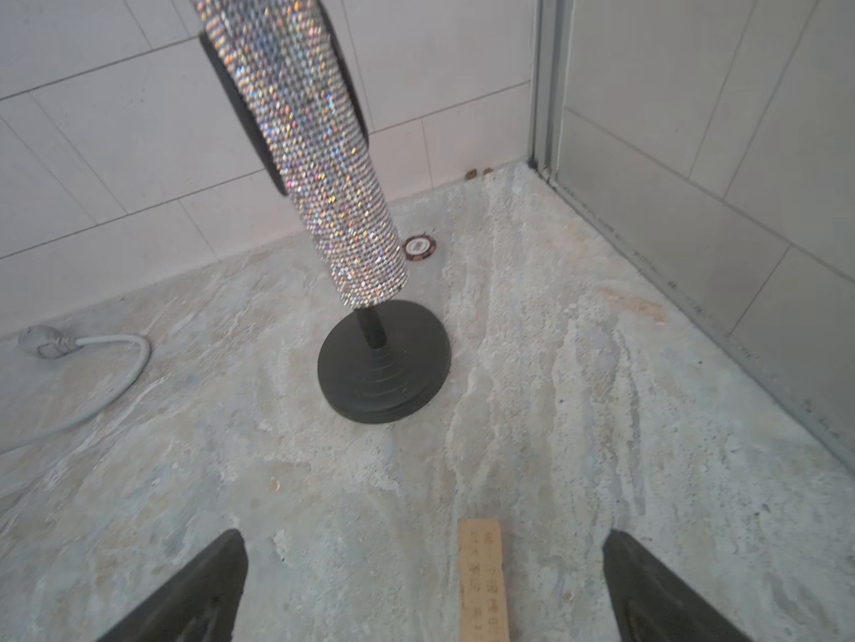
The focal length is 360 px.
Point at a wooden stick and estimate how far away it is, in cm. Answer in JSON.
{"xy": [481, 578], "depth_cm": 19.3}
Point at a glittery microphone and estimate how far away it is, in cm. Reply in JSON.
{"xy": [313, 138], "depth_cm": 13.2}
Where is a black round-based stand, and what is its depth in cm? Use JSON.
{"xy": [385, 361], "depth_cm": 28.5}
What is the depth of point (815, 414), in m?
0.265
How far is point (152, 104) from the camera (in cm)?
36.3
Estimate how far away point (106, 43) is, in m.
0.326
